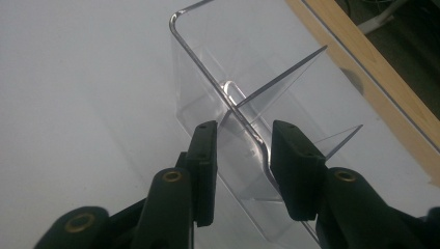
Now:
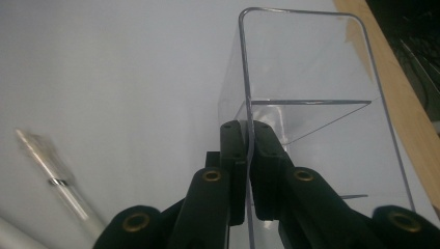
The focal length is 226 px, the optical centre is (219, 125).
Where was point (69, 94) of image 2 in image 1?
out of view
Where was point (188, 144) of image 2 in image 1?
[19, 74]
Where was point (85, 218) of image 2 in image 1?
out of view
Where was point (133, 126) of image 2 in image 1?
out of view
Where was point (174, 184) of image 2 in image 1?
[11, 125]
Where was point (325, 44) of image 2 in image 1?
out of view
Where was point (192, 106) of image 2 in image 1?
[13, 28]
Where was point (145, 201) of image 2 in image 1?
out of view
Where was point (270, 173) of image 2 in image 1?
on the gripper
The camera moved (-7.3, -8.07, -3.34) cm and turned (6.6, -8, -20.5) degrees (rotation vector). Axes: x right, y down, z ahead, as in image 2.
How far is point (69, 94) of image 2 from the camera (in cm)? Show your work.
Same point in image 1: out of view, so can't triangulate
Depth by eye ~ 21.0 cm
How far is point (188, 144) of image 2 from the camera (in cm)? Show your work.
Same point in image 1: (19, 74)
Lens distortion: small
With the camera's turn undone = (19, 74) rotated by (-6.6, 8, 20.5) degrees = (95, 51)
Parallax in x = 95 - 188 = -93 px
Pixels from centre = 95 - 219 = -124 px
Depth = (focal length * move right - pixels from centre * move ahead) / parallax = (226 * (-7.3) - (-124) * (-3.34)) / (-93) = (-1649.8 - 414.16) / (-93) = -2063.96 / (-93) = 22.2 cm
